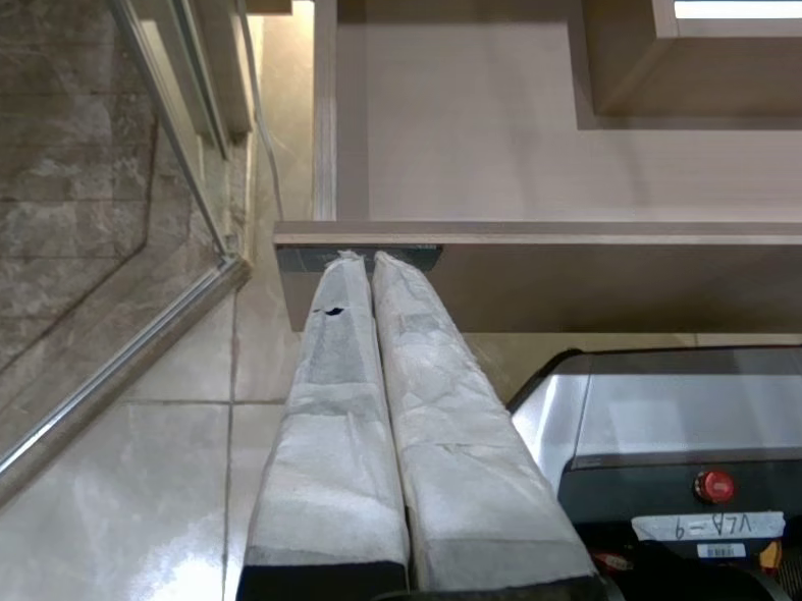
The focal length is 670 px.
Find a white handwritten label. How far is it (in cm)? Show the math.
Pixel: (724, 526)
Opposite edges: (634, 529), (784, 524)
Size in pixels = sqrt((784 - 634)**2 + (529 - 524)**2) = 150 px
Physical size ~ 11.7 cm
Depth = focal length * physical size / size in pixels = 670 * 11.7 / 150 = 52.3 cm
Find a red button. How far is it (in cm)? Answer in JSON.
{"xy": [714, 485], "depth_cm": 50.0}
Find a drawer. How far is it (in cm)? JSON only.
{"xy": [452, 105], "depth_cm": 60.7}
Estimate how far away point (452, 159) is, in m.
0.595
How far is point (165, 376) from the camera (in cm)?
76.9
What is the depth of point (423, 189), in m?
0.588
